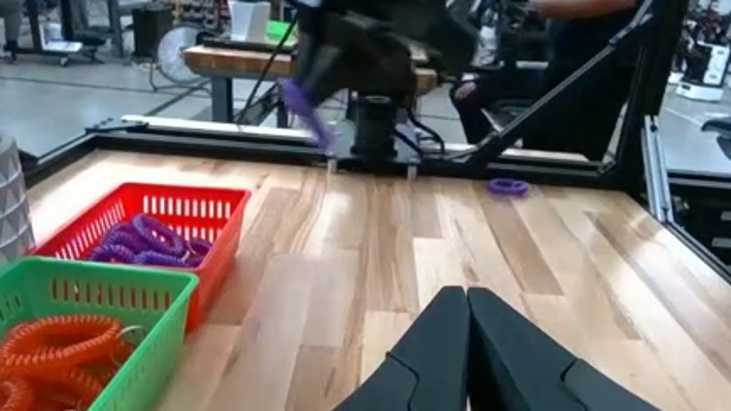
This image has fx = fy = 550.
Could you estimate how far point (114,163) is from the camera?
0.738 m

Camera distance of point (234,242)?
0.478 m

i need the depth for point (532,168)
0.767 m

Kindly provide the distance between point (234,242) and point (183,151).
0.353 m

For this photo, is point (246,63) or point (643,29) closer to the camera?
Point (643,29)

Which of these two is further from the camera: point (38,12), point (183,151)?
Point (38,12)

